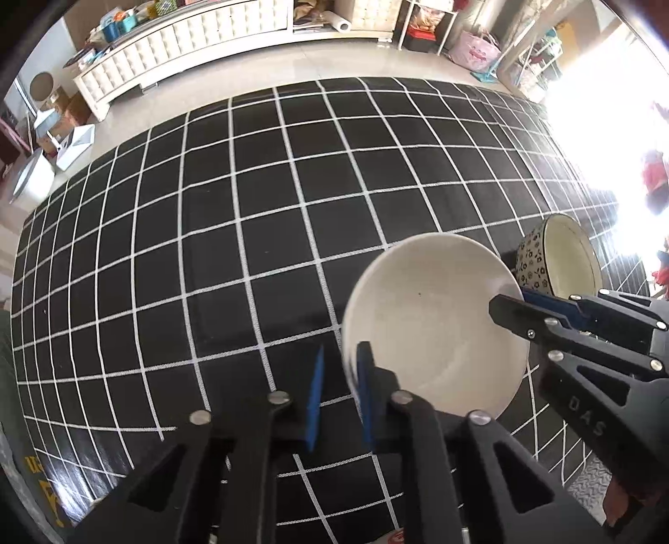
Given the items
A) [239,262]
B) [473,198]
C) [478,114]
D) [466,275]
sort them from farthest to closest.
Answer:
1. [478,114]
2. [473,198]
3. [239,262]
4. [466,275]

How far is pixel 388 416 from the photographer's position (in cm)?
7.3

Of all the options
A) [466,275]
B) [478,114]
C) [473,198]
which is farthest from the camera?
[478,114]

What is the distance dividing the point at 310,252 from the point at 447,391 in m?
0.142

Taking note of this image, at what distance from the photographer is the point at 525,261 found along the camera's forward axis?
188mm

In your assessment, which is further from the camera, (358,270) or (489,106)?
(489,106)

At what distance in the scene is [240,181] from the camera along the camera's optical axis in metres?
0.200

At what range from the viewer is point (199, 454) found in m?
0.050

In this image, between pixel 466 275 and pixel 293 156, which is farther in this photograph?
pixel 293 156

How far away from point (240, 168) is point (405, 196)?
150 millimetres

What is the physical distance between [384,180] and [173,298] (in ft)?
0.669

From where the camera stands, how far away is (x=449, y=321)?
16.6 centimetres

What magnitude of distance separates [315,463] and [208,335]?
12.3cm

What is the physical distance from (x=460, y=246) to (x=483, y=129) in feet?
0.812

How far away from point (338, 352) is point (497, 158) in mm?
290

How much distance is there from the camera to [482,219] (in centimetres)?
21.7

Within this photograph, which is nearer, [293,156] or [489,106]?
[293,156]

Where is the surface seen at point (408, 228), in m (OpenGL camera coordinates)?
(0.059, 0.042, -0.205)

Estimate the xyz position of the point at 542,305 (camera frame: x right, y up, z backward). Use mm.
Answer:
(136, -17, -130)

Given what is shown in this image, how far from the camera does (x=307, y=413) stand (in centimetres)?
7.5

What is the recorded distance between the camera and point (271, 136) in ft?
0.706

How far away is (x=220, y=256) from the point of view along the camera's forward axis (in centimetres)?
18.3

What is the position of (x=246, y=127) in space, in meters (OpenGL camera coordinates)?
(-0.093, 0.156, -0.216)
